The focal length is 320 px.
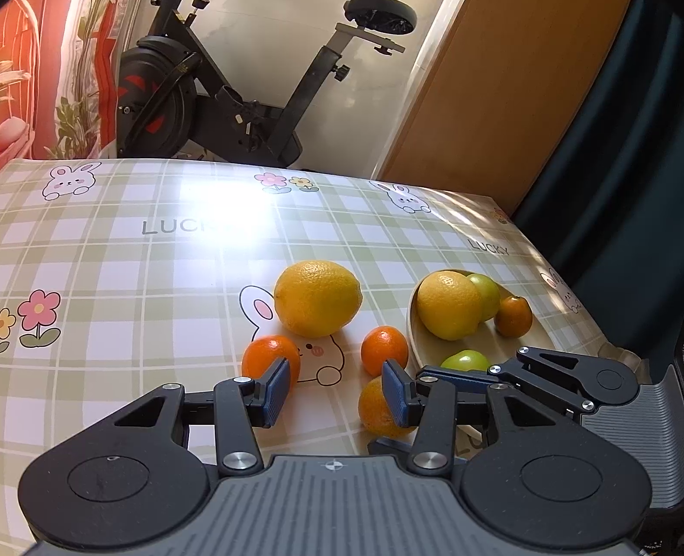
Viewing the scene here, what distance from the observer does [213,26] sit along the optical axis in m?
0.884

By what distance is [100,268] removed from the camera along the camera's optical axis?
20.5 cm

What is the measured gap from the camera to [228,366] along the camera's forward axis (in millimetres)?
197

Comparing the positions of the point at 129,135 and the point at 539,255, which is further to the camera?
the point at 129,135

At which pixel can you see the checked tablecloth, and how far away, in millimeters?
(125, 265), 219 millimeters

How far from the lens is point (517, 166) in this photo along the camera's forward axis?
0.582 m

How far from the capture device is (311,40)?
95.9 centimetres

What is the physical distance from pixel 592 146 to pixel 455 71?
12.55 inches

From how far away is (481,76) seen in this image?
47.6cm

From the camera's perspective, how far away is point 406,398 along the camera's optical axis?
0.340ft

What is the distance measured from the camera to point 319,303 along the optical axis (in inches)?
8.13

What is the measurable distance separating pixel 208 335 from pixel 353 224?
0.702 ft

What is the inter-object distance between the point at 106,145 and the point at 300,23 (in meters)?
0.799

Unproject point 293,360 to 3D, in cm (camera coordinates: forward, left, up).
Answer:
(18.5, 2.8, -4.8)

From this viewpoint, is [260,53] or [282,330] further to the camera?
[260,53]

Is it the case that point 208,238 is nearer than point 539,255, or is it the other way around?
point 208,238

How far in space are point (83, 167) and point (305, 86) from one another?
27.52 inches

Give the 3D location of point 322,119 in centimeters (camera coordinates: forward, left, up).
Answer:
(117.0, 7.2, 62.8)
